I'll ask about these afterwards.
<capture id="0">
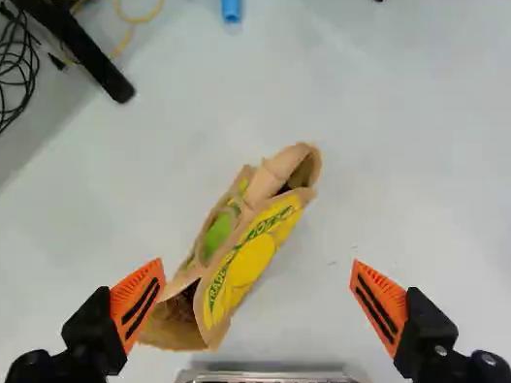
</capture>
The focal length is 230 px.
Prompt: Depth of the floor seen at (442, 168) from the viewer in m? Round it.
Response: 0.72 m

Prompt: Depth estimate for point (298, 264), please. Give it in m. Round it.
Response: 0.70 m

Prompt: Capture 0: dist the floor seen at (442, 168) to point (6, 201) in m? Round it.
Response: 1.39 m

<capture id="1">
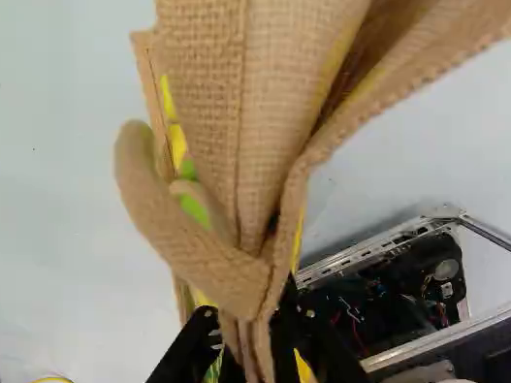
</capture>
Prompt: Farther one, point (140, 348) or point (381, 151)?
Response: Point (140, 348)

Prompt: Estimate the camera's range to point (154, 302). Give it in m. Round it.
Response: 0.64 m

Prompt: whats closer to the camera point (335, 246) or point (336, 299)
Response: Point (336, 299)

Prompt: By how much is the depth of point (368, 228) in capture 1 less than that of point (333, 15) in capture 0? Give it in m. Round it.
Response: 0.17 m

